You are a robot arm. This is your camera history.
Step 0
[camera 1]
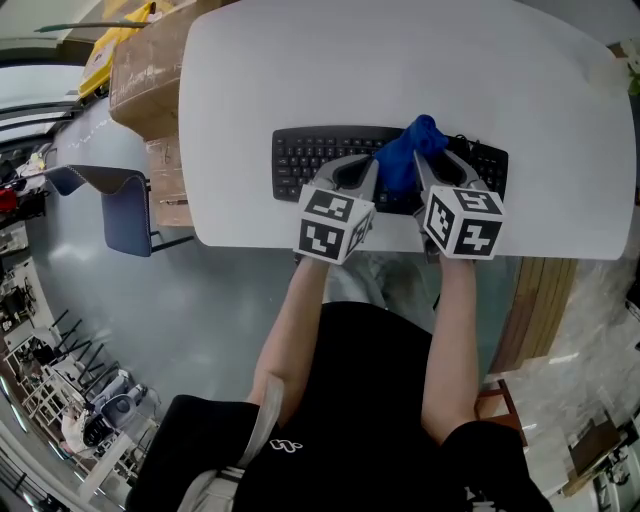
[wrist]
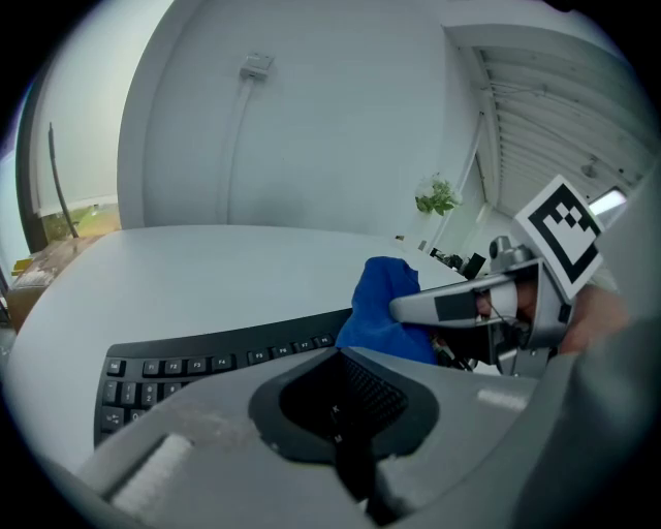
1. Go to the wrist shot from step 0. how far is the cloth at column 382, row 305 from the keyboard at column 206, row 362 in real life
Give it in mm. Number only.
151
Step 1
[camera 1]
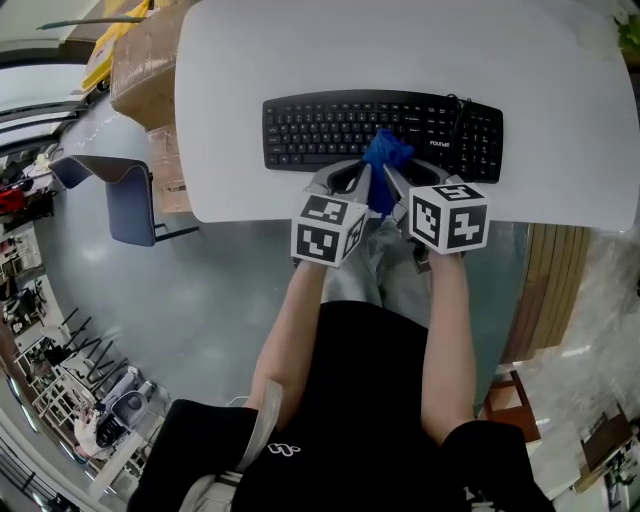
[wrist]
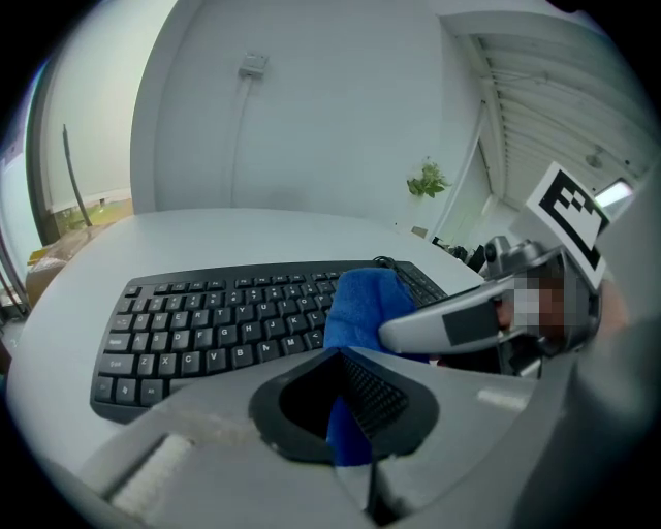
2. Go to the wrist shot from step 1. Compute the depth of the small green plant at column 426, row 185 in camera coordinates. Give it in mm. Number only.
478
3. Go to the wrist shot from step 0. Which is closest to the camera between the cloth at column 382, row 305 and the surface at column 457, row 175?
cloth at column 382, row 305
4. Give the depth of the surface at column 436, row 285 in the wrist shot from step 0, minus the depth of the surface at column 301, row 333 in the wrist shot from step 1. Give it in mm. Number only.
262
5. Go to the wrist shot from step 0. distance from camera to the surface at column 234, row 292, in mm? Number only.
184
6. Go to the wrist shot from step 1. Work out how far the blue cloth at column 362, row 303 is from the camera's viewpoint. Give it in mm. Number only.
107
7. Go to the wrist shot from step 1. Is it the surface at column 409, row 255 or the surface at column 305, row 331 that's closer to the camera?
surface at column 305, row 331
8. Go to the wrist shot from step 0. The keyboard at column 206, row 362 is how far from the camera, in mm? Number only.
84
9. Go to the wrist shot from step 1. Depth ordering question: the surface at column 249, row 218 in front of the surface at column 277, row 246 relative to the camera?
No.
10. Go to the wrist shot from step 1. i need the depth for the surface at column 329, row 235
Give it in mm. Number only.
393
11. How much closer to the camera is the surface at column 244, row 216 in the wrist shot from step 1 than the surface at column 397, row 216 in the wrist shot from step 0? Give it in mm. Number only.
619
